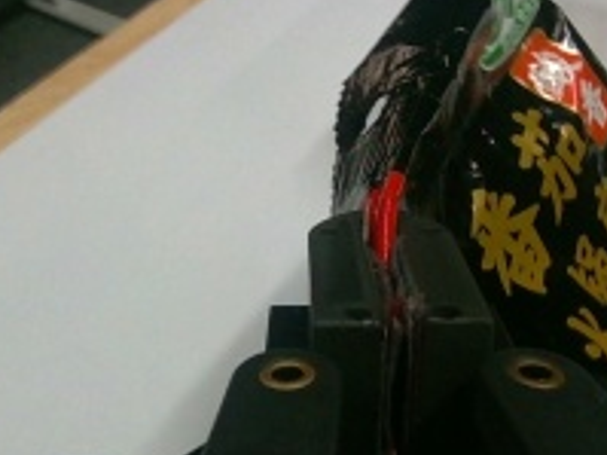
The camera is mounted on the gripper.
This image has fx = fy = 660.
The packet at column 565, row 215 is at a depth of 5 inches.
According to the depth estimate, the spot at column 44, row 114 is 16 inches from the camera.
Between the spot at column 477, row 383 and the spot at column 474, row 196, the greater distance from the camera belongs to the spot at column 474, row 196.
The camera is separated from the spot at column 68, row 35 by 69 inches.
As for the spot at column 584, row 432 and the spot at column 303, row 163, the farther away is the spot at column 303, row 163.
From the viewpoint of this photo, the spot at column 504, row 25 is 6 inches away.
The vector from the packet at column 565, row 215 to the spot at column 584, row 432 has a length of 3 inches.
